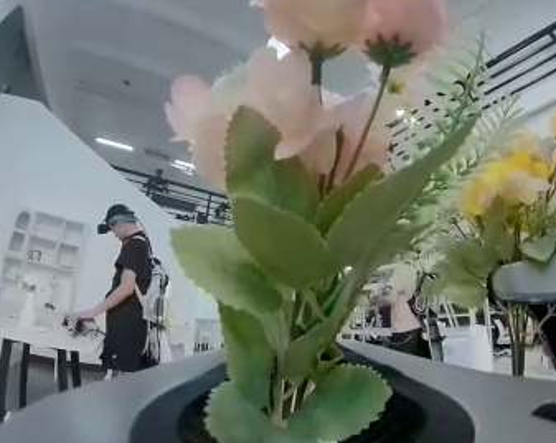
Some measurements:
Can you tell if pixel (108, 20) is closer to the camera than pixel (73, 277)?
No.
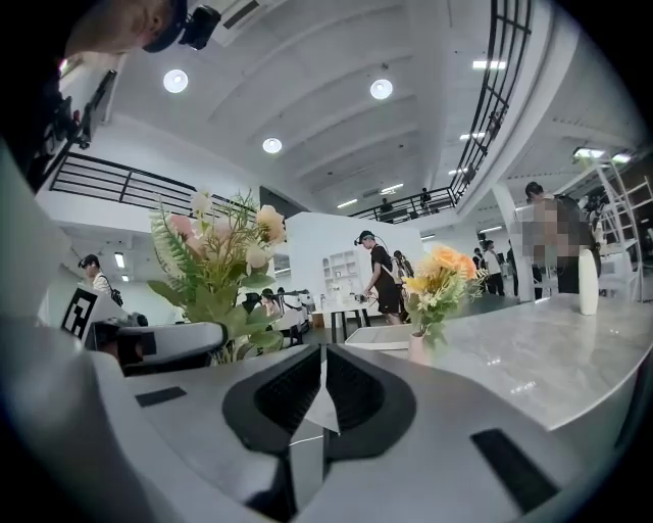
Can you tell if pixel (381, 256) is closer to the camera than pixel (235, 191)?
Yes.
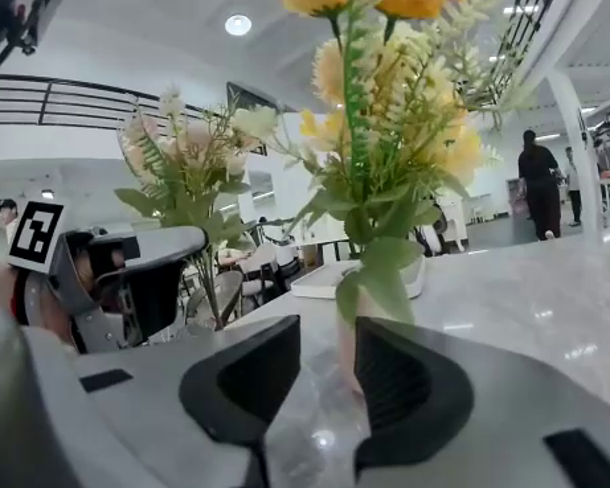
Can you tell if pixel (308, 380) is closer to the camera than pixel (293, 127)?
Yes.
